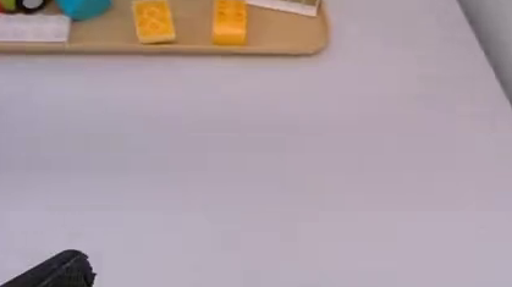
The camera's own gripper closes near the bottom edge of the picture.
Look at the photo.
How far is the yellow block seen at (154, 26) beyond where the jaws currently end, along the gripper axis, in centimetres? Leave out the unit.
35.1
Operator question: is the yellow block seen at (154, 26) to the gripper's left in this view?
yes
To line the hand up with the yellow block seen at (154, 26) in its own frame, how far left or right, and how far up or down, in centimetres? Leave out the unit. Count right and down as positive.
-15.4, 5.8
